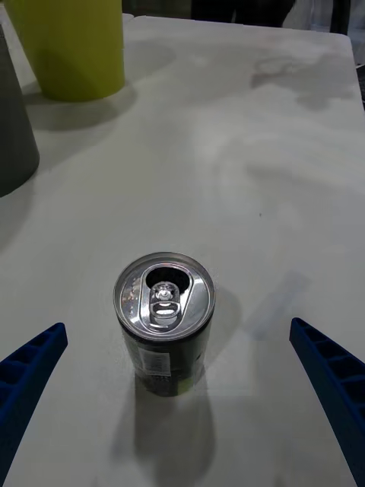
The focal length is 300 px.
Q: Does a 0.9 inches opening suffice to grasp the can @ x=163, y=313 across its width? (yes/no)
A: no
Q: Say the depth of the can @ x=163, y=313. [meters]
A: 0.147 meters
